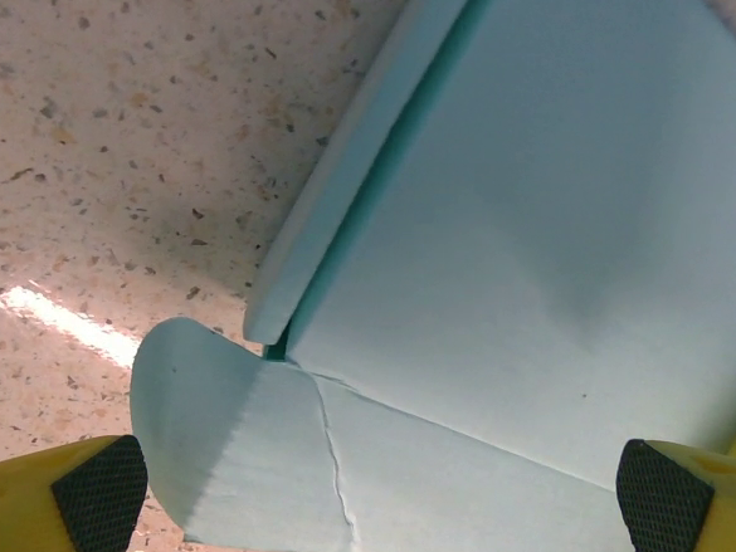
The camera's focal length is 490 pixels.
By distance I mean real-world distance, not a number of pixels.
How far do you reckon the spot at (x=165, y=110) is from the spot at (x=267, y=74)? 2.6 centimeters
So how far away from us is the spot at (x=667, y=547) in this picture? 7.7 centimeters
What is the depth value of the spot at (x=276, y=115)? 12.4 centimeters
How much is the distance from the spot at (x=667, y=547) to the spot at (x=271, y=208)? 11.1 centimeters
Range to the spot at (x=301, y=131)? 12.7 centimeters
